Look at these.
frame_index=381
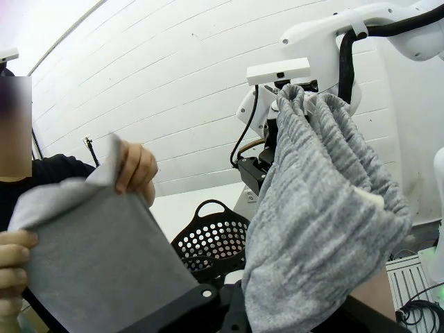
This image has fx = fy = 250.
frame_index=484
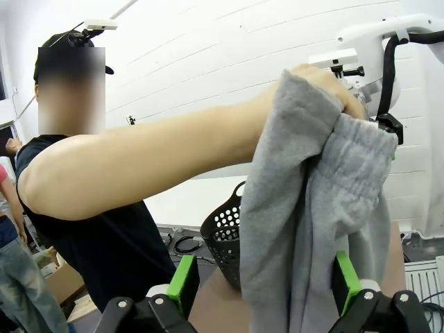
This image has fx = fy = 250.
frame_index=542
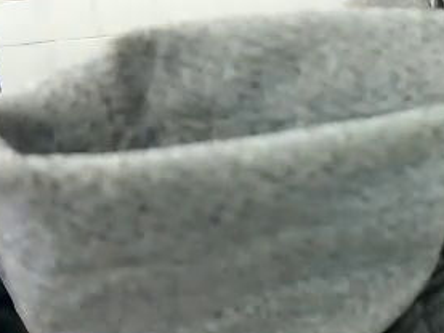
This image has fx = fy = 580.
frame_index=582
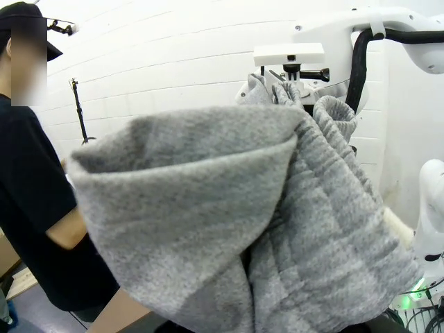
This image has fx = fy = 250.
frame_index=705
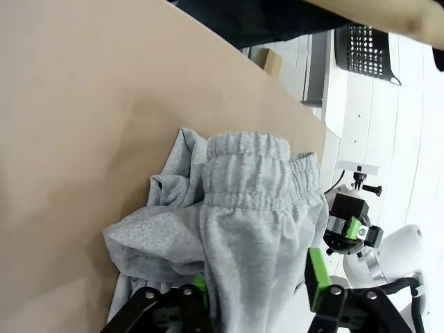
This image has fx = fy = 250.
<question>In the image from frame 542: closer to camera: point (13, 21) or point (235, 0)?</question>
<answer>It's point (235, 0).</answer>
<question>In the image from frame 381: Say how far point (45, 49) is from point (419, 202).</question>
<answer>The distance is about 3.05 metres.</answer>
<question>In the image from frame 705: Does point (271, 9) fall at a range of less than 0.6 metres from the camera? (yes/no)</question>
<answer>yes</answer>
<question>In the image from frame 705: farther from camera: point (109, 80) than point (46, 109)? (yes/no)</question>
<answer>yes</answer>
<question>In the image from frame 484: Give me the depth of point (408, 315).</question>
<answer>That's 0.06 metres.</answer>
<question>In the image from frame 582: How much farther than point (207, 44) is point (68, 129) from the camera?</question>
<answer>Around 0.62 metres, I think.</answer>
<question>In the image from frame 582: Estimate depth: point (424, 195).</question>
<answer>Somewhere near 0.46 metres.</answer>
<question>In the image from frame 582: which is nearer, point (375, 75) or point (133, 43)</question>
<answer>Point (375, 75), I think.</answer>
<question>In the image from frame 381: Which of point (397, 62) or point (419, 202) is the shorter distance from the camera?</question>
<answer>Pretty sure it's point (397, 62).</answer>
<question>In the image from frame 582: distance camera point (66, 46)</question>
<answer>Looks like 1.47 metres.</answer>
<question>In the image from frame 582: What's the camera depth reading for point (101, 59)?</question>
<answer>Somewhere near 1.44 metres.</answer>
